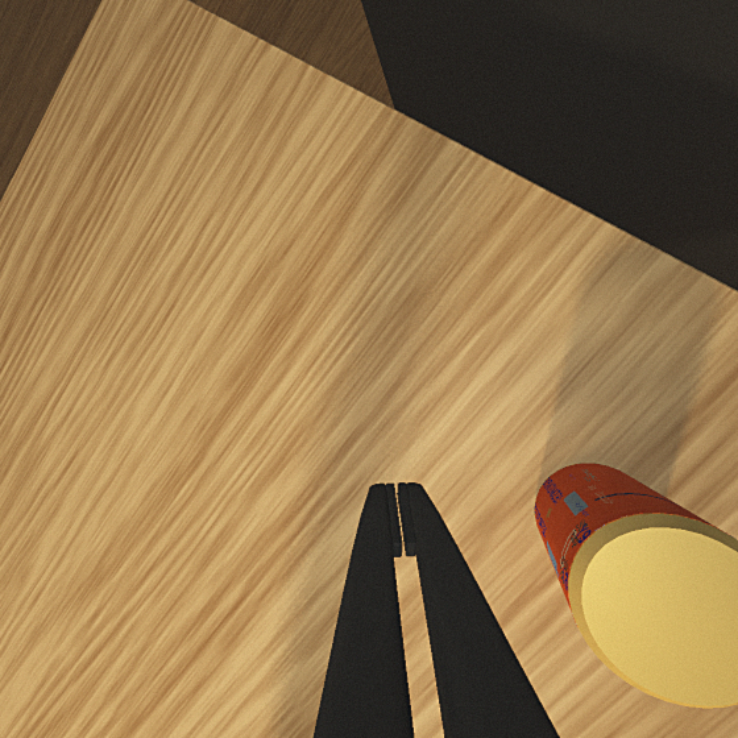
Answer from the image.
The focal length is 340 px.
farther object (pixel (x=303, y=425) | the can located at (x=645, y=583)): pixel (x=303, y=425)
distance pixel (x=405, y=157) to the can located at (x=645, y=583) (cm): 33
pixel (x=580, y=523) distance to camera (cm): 16
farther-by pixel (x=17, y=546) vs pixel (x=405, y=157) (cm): 14
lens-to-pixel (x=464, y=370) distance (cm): 27
